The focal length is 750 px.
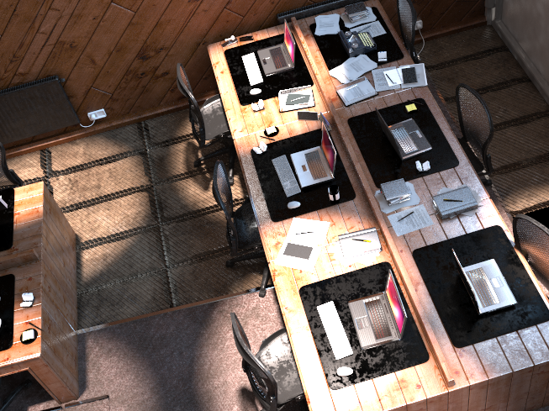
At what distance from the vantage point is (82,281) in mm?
6661

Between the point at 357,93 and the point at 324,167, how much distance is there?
36.3 inches

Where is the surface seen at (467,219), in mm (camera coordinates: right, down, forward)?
(1427, 105, 5452)

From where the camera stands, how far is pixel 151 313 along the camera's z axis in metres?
6.29

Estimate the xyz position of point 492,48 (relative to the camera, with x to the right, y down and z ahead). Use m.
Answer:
(2.27, -1.64, 7.70)

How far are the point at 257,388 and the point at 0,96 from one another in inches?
156

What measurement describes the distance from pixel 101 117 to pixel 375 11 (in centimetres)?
298

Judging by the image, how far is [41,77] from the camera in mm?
7303

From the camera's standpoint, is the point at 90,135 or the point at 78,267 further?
the point at 90,135

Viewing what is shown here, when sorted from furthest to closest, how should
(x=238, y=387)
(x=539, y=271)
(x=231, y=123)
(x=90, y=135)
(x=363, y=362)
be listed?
(x=90, y=135) > (x=231, y=123) > (x=238, y=387) > (x=539, y=271) > (x=363, y=362)

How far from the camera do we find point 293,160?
606cm

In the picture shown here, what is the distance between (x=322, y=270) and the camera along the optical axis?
17.7 ft

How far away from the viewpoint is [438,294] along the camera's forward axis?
5.09 m

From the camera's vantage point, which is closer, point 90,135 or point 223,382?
point 223,382

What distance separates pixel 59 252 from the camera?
6385 mm

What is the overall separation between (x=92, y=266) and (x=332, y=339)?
2.70m

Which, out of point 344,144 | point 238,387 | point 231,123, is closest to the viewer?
point 238,387

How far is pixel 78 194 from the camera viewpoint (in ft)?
24.1

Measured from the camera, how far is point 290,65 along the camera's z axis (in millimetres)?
6871

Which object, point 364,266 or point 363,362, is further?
point 364,266

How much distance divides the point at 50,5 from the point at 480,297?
4533 millimetres

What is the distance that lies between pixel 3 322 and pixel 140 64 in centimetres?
300

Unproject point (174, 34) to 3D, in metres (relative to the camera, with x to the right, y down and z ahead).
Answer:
(-0.96, -1.65, 7.27)
